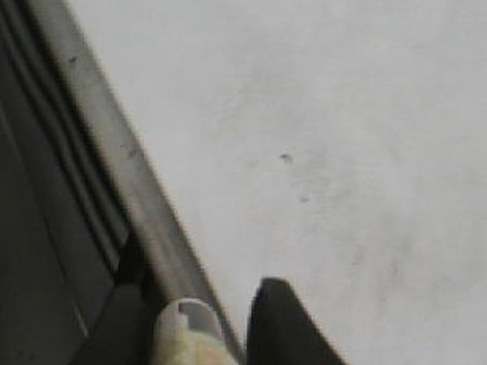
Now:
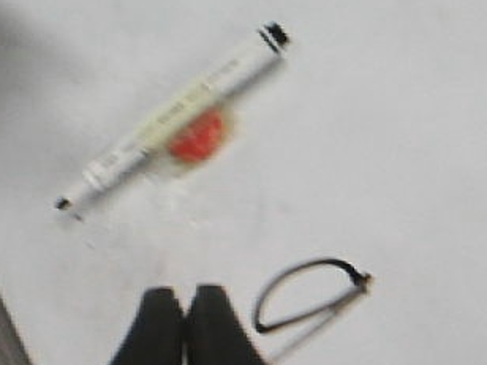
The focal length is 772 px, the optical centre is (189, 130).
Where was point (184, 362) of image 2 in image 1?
on the gripper
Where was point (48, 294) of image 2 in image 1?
[250, 244]
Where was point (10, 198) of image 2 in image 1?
[194, 115]
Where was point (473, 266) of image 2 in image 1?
out of view
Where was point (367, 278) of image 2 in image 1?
out of view
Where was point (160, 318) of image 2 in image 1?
on the gripper
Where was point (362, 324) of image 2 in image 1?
out of view
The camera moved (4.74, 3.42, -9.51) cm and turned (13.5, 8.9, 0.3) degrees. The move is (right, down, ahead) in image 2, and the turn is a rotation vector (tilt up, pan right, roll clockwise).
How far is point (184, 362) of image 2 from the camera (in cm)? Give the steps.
Same point in image 1: it moves with the camera, so can't triangulate
Depth ≈ 9.6 cm
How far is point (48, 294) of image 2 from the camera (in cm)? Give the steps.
Same point in image 1: (250, 244)
Lens distortion: small
Corrected for the turn = (250, 244) rotated by (-13.5, -8.9, -0.3) degrees = (130, 441)
Parallax in y = 441 - 294 = 147 px
Pixels from centre = 441 - 130 = 311 px
Depth = (focal length × move down - pixels from centre × move ahead) / parallax = (772 × 3.42 - 311 × (-9.51)) / 147 = (2640.24 - (-2957.61)) / 147 = 5597.85 / 147 = 38.1 cm
